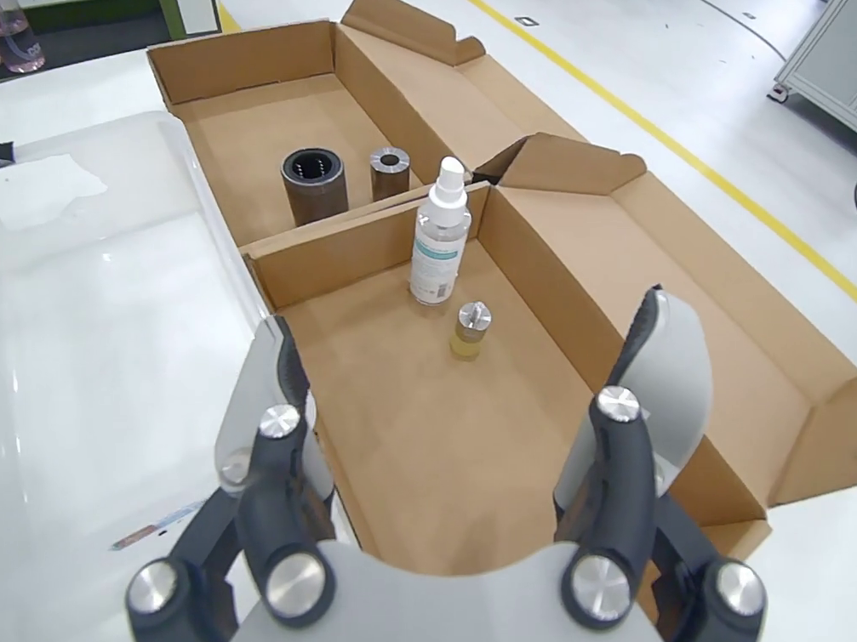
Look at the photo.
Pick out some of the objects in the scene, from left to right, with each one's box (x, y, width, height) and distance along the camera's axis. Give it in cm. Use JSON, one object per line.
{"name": "small metal cylinder", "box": [282, 148, 67, 78], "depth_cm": 33.4}
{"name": "small metal cylinder", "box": [370, 147, 40, 55], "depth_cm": 38.6}
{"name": "white spray bottle", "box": [410, 157, 61, 148], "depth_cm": 28.8}
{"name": "small metal cylinder", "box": [450, 301, 42, 60], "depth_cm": 31.2}

